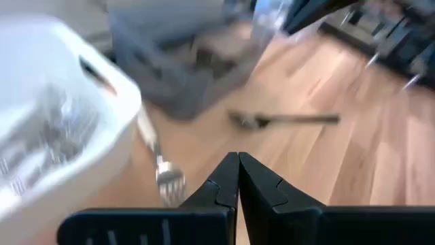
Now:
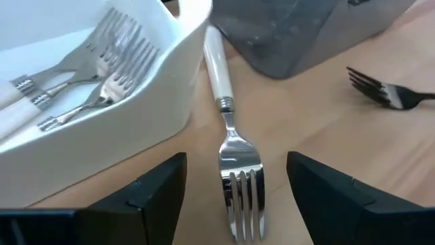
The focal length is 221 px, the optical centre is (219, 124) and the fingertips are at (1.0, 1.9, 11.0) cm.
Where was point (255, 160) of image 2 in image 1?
[179, 175]
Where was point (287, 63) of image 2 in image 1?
[189, 111]
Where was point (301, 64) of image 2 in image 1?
[197, 110]
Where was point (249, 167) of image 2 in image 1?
[176, 180]
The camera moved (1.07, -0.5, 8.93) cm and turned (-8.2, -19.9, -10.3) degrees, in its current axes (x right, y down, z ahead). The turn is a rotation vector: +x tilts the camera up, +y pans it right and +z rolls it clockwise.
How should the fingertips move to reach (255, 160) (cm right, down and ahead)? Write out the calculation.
In image 1: (179, 175)
Lens distortion: small
With the camera's turn undone = (179, 175) rotated by (8.2, 19.9, 10.3) degrees = (251, 141)
Shift in y = 141 - 160 = -19 px
Pixels from centre = 141 - 124 = 17 px
Depth = (focal length · move down - pixels from centre · move ahead) / shift = (221 · (-0.5) - 17 · 8.93) / (-19) = (-110.5 - 151.81) / (-19) = -262.31 / (-19) = 13.8 cm
Right of the camera = (x - centre x) · depth / focal length = (255 - 219) · 13.8 / 221 = 2.2 cm
Down from the camera = (y - centre y) · depth / focal length = (160 - 124) · 13.8 / 221 = 2.2 cm
Offset = (right, down, depth) - fingertips = (2.2, 2.2, 13.8) - (1.0, 1.9, 11.0) = (1.2, 0.3, 2.8) cm
Between the fingers? no
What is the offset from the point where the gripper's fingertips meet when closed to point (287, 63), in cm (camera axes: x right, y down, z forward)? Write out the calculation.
In image 1: (189, 111)
Lens distortion: small
With the camera's turn undone = (189, 111) rotated by (8.2, 19.9, 10.3) degrees = (272, 80)
Shift in y = 80 - 63 = 17 px
Pixels from centre = 80 - 124 = -44 px
Depth = (focal length · move down - pixels from centre · move ahead) / shift = (221 · (-0.5) - (-44) · 8.93) / 17 = (-110.5 - (-392.92)) / 17 = 282.42 / 17 = 16.6 cm
Right of the camera = (x - centre x) · depth / focal length = (287 - 219) · 16.6 / 221 = 5.1 cm
Down from the camera = (y - centre y) · depth / focal length = (63 - 124) · 16.6 / 221 = -4.6 cm
Offset = (right, down, depth) - fingertips = (5.1, -4.6, 16.6) - (1.0, 1.9, 11.0) = (4.1, -6.5, 5.6) cm
Between the fingers? no
